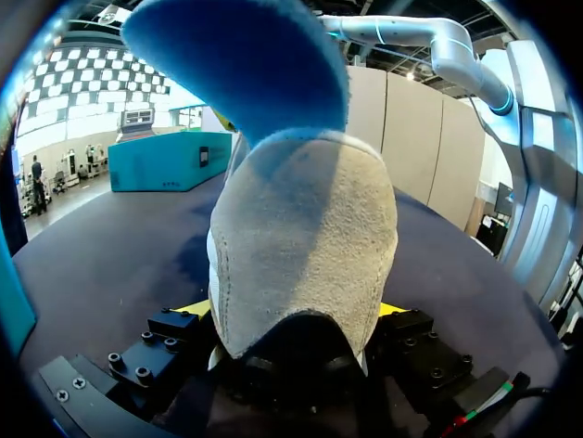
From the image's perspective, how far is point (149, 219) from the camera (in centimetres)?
26.0

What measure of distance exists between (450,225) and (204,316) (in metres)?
0.496

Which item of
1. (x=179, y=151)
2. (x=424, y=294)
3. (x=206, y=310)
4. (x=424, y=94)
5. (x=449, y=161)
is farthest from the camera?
(x=449, y=161)

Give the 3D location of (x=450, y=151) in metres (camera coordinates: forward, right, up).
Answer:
(1.770, 2.019, 0.877)

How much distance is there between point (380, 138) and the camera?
1.926m

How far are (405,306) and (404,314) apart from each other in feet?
0.317

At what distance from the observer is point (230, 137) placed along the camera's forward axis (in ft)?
2.183

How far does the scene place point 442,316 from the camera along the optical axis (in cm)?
12.3

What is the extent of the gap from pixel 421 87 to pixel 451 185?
1306 millimetres

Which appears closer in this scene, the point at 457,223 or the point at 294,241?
the point at 294,241

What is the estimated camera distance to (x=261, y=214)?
0.056 m

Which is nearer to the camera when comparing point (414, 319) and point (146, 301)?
point (414, 319)

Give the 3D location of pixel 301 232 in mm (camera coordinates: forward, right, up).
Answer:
(54, 3, -4)

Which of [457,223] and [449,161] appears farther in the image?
[457,223]

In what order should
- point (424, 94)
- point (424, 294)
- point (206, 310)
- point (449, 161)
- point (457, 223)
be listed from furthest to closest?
point (457, 223) > point (449, 161) > point (424, 94) > point (424, 294) > point (206, 310)

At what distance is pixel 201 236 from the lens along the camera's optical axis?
9.15 inches

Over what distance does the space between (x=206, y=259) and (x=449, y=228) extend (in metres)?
0.461

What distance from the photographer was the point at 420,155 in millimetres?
1900

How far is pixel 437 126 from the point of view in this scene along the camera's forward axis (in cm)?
170.2

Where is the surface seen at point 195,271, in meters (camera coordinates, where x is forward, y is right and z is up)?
(0.168, -0.093, -0.050)

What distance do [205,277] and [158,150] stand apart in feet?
1.227

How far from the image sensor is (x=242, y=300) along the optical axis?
0.056 meters

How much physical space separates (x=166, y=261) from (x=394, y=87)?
8.219 feet
